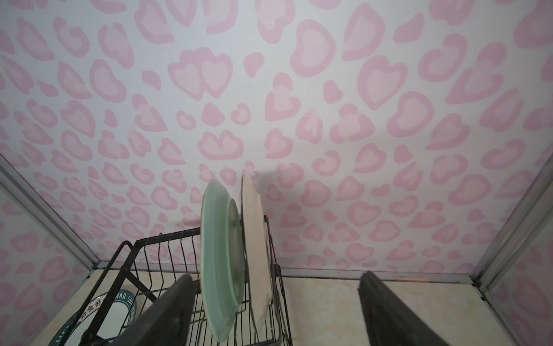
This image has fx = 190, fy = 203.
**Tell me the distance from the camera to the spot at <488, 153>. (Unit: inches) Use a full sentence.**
The spot at <488, 153> is at a depth of 13.4 in.

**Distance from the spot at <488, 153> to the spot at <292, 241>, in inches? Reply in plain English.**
Straight-line distance, the spot at <292, 241> to the spot at <488, 153>: 16.9 in.

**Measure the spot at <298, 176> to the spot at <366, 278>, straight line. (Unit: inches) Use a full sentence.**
The distance from the spot at <298, 176> to the spot at <366, 278> is 13.3 in.

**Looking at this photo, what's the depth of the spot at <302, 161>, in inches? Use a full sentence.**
Measured from the camera, the spot at <302, 161> is 15.8 in away.

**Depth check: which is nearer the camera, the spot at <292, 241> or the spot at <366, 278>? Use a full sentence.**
Between the spot at <292, 241> and the spot at <366, 278>, the one that comes first in depth is the spot at <366, 278>.

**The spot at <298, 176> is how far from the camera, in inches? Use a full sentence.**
The distance between the lens and the spot at <298, 176> is 16.5 in.

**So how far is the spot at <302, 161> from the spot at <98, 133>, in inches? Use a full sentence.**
The distance of the spot at <302, 161> from the spot at <98, 133> is about 17.9 in.

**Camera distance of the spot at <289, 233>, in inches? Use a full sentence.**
The camera depth at the spot at <289, 233> is 20.1 in.

